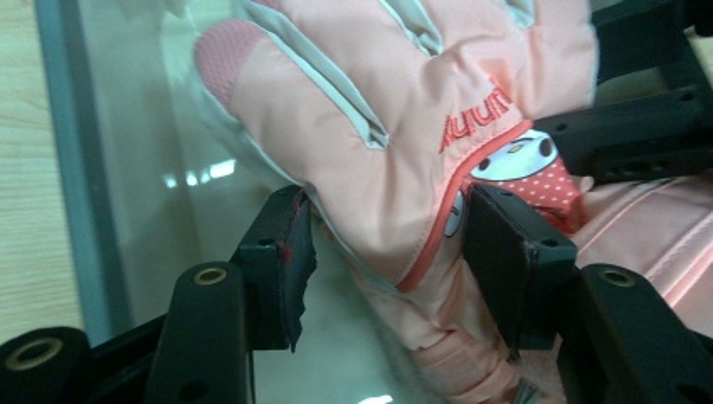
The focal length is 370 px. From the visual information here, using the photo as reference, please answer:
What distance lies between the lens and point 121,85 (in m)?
0.160

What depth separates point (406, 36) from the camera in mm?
113

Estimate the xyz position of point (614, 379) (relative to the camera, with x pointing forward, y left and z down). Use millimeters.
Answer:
(51, -36, 25)

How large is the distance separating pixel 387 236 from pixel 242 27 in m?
0.072

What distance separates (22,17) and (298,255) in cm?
18.1

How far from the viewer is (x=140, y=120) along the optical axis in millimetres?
158

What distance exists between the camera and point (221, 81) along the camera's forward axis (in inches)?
3.99

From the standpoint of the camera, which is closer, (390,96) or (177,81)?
(390,96)

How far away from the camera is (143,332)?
0.211 ft

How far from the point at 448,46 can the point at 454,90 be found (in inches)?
0.66

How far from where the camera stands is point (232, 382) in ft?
0.149

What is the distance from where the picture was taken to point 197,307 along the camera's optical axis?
0.058 meters

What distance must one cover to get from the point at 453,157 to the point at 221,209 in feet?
0.336

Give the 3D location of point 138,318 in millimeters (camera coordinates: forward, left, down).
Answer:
(140, 84, 45)

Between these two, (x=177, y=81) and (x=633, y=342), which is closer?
(x=633, y=342)

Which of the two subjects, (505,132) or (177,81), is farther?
(177,81)

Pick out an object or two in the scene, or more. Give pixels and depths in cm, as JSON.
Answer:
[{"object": "glove", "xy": [421, 110], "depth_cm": 10.8}]

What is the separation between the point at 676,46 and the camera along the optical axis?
12.1cm
